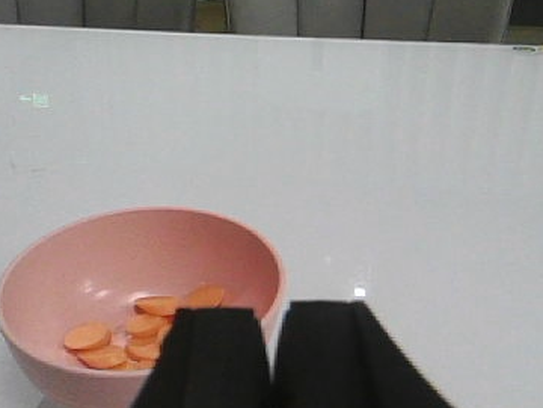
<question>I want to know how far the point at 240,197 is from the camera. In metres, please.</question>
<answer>0.55 m.</answer>
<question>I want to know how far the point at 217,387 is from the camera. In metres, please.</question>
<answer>0.09 m.</answer>
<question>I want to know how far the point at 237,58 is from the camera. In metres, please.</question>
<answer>0.83 m.</answer>
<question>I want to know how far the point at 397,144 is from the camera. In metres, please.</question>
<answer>0.63 m.</answer>
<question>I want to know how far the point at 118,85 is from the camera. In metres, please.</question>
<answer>0.75 m.</answer>
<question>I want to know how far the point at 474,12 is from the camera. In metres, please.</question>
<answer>1.13 m.</answer>
